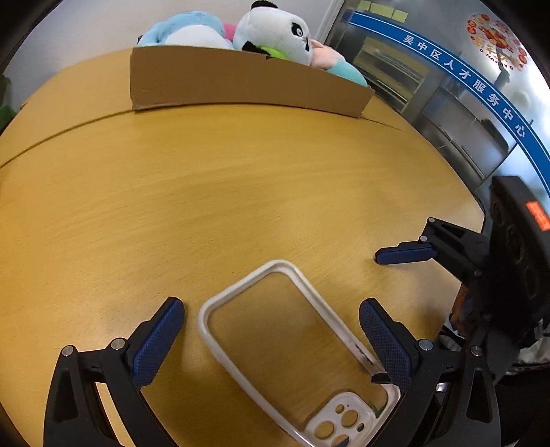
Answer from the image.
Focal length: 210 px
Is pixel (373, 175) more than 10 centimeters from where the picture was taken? Yes.
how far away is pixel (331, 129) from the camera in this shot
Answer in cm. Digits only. 29.4
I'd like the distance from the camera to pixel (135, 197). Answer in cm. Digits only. 14.2
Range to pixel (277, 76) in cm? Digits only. 23.3
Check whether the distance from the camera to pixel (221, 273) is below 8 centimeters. No.
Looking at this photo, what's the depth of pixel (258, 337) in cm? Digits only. 11.6
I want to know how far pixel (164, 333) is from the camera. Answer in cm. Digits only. 8.2
